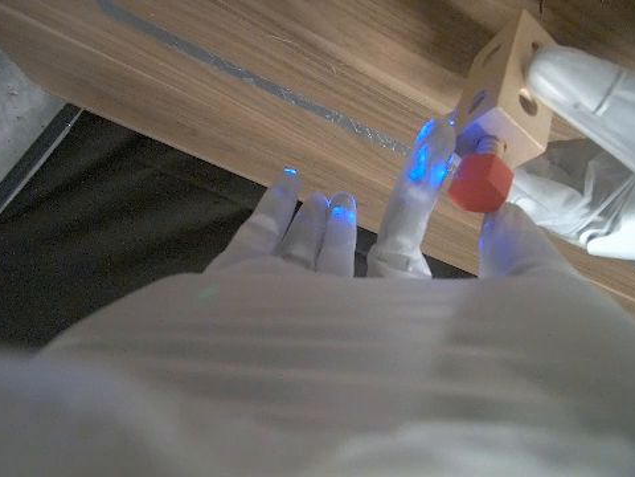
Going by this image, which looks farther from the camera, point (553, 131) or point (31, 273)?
point (31, 273)

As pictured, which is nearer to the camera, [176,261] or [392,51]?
[392,51]

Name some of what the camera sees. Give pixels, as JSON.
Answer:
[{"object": "block", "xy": [506, 90]}]

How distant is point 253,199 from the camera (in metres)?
0.59

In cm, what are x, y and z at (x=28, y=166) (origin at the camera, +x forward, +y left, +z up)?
(55.0, 46.9, 10.8)

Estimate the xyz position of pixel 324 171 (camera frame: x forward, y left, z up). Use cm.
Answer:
(47.8, -1.4, 9.8)

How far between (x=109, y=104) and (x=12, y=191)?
0.20m

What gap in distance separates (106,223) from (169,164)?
137 mm

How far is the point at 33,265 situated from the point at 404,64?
60.4 centimetres

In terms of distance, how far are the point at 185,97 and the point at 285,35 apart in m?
0.20

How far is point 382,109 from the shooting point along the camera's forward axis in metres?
0.33

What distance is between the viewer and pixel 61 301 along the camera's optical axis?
50.9 cm

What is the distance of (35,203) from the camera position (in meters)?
0.54

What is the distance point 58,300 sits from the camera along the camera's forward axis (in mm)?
509

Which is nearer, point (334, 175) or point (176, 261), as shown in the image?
point (334, 175)

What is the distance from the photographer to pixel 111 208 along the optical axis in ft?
1.81

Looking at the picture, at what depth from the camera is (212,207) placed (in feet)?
1.90

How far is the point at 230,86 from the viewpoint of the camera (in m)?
0.39
